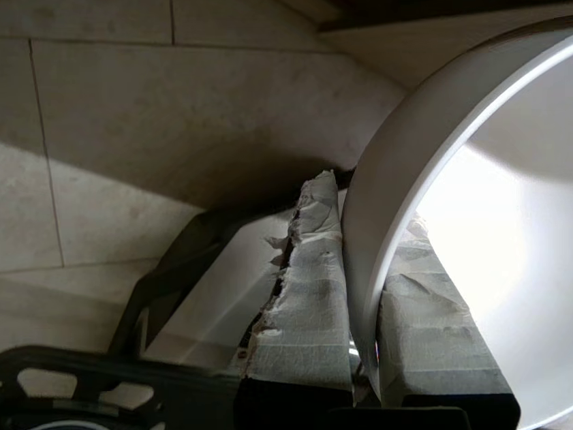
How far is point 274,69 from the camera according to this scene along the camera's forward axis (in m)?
0.723

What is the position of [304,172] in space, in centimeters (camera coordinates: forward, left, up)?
(79.1, -3.3, 7.5)

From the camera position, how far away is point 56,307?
0.735m

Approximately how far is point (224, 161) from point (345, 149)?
221 millimetres

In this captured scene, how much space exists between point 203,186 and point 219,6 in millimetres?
278

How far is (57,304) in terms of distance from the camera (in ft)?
2.410

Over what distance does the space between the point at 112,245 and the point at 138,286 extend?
22.3 cm

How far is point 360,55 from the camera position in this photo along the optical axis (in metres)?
0.679

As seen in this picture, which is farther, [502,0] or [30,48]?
[30,48]

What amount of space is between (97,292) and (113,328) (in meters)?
0.073

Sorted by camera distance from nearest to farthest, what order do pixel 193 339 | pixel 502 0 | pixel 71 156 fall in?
pixel 502 0
pixel 193 339
pixel 71 156

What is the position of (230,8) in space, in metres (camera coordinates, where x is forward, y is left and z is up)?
(0.676, 0.084, 0.312)

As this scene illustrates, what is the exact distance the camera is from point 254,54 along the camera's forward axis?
27.82 inches

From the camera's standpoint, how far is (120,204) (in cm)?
71.5

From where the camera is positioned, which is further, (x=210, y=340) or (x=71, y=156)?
(x=71, y=156)

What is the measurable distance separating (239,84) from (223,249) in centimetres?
30.7

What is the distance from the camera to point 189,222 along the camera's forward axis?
0.708 metres

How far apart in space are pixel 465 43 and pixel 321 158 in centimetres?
39.8

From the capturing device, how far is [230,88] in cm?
71.5

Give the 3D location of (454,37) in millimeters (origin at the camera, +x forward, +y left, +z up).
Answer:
(416, -161, 170)

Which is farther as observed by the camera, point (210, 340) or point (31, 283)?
point (31, 283)

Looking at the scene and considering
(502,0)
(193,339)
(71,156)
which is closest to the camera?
(502,0)

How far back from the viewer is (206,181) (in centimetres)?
74.5
